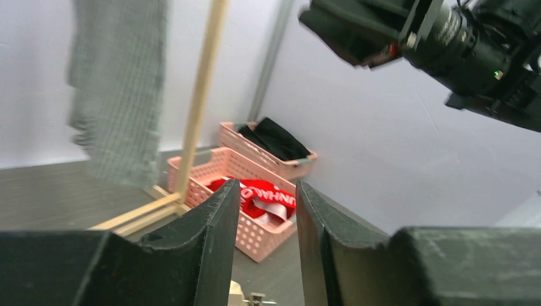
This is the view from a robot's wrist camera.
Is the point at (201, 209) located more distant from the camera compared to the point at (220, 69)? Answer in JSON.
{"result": false}
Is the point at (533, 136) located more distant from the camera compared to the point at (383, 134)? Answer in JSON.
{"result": false}
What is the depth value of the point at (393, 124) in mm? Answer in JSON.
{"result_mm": 793}
